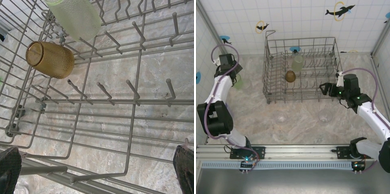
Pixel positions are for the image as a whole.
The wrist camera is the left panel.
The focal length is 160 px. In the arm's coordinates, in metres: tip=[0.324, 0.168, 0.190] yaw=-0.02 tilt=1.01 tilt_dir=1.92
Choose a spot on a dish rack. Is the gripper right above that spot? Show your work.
Dish rack: pixel (132, 121)
Spot straight below the gripper: (156, 166)
Gap right in the picture ≈ -0.020 m
Gap up in the picture ≈ 0.064 m
Picture right, in the arm's axes = (cos(yaw), sin(yaw)) = (cos(-0.02), sin(-0.02)) = (1.000, -0.020)
Picture up, in the arm's axes = (-sin(yaw), cos(yaw)) = (0.020, 1.000)
Move = gap right × picture right + gap up × picture up = -0.020 × (1.000, -0.020) + 0.064 × (0.020, 1.000) = (-0.019, 0.064) m
Target = tip + move = (0.324, 0.168) + (-0.019, 0.064) = (0.305, 0.232) m
Distance to move = √((-0.019)² + 0.064²) = 0.067 m
Lined up (within 0.02 m)? 0.067 ≥ 0.02, so no
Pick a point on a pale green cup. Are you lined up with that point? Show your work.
Pale green cup: pixel (76, 16)
Spot straight below the gripper: (156, 166)
Gap right in the picture ≈ -0.080 m
Gap up in the picture ≈ 0.253 m
Picture right, in the arm's axes = (cos(yaw), sin(yaw)) = (cos(-0.02), sin(-0.02)) = (1.000, -0.020)
Picture up, in the arm's axes = (-sin(yaw), cos(yaw)) = (0.020, 1.000)
Move = gap right × picture right + gap up × picture up = -0.080 × (1.000, -0.020) + 0.253 × (0.020, 1.000) = (-0.075, 0.255) m
Target = tip + move = (0.324, 0.168) + (-0.075, 0.255) = (0.249, 0.423) m
Distance to move = √((-0.075)² + 0.255²) = 0.266 m
Lined up (within 0.02 m)? 0.266 ≥ 0.02, so no
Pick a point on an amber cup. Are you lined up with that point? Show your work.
Amber cup: pixel (50, 59)
Spot straight below the gripper: (156, 166)
Gap right in the picture ≈ -0.143 m
Gap up in the picture ≈ 0.185 m
Picture right, in the arm's axes = (cos(yaw), sin(yaw)) = (cos(-0.02), sin(-0.02)) = (1.000, -0.020)
Picture up, in the arm's axes = (-sin(yaw), cos(yaw)) = (0.020, 1.000)
Move = gap right × picture right + gap up × picture up = -0.143 × (1.000, -0.020) + 0.185 × (0.020, 1.000) = (-0.139, 0.188) m
Target = tip + move = (0.324, 0.168) + (-0.139, 0.188) = (0.185, 0.356) m
Distance to move = √((-0.139)² + 0.188²) = 0.234 m
Lined up (within 0.02 m)? 0.234 ≥ 0.02, so no
